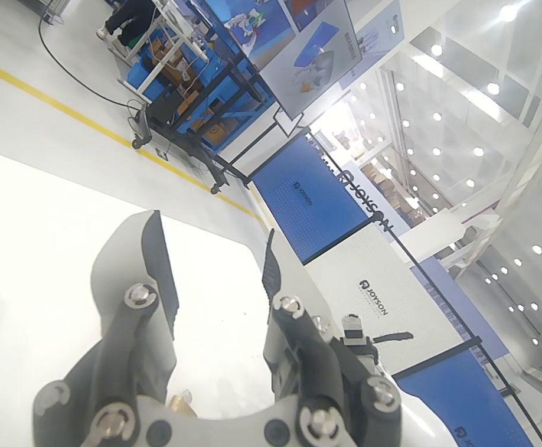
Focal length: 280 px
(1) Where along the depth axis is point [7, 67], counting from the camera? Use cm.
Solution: 144.6cm.
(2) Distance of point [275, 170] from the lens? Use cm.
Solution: 405.2cm.
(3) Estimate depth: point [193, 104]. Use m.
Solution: 2.469m.
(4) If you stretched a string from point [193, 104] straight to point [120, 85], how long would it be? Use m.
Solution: 0.969m.
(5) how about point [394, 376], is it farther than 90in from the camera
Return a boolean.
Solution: True
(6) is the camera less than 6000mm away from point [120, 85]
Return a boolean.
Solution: True
